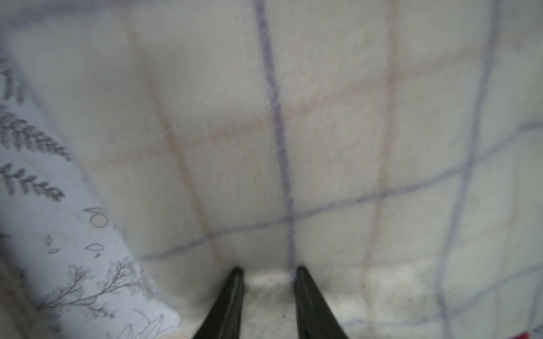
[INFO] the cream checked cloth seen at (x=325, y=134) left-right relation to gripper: Right
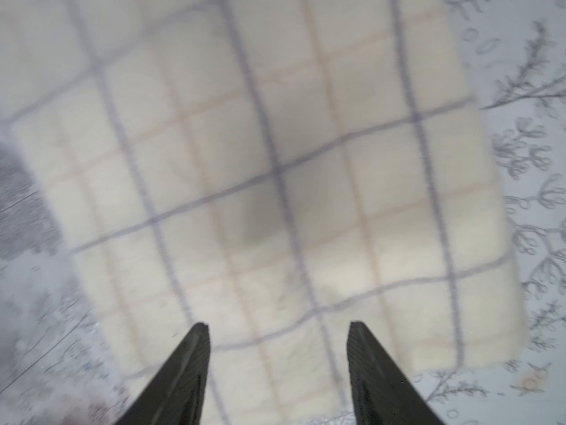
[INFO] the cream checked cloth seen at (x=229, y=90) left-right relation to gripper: Left
